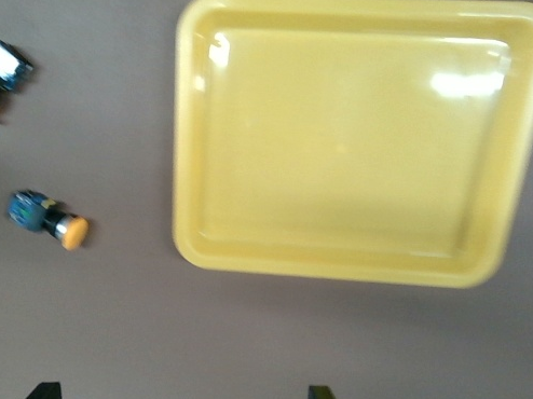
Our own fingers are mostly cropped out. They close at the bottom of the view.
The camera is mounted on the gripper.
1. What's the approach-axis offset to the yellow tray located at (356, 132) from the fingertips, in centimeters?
About 27.4 centimetres.
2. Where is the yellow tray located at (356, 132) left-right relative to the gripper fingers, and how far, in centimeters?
Something like 15.5 centimetres to the right.
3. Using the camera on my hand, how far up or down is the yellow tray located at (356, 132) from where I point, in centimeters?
The yellow tray located at (356, 132) is 13.9 centimetres up.
